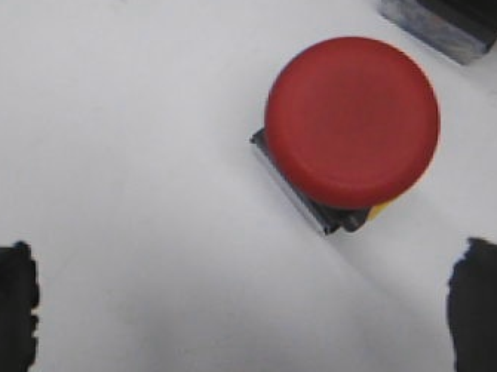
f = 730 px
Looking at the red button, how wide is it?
3.7 cm
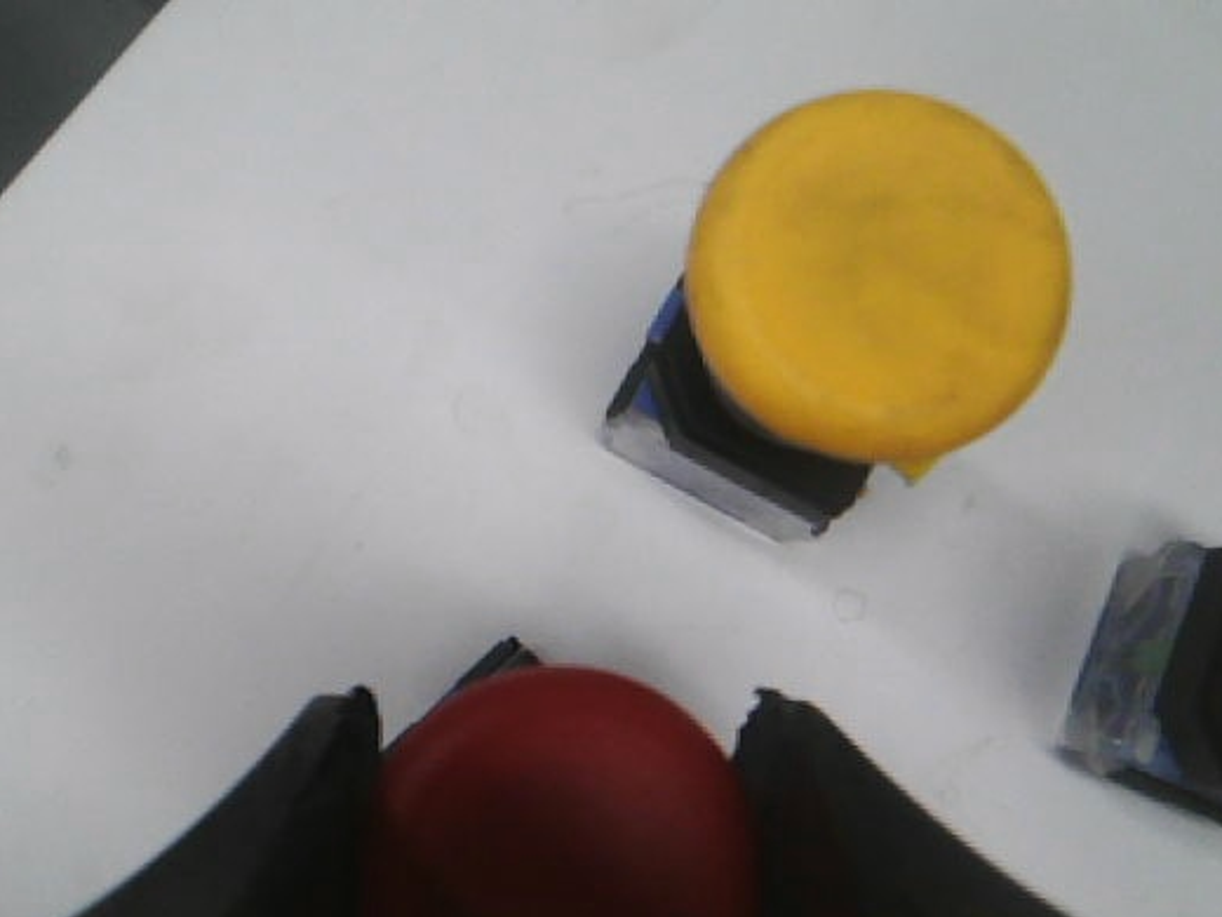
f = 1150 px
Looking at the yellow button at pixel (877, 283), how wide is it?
3.7 cm
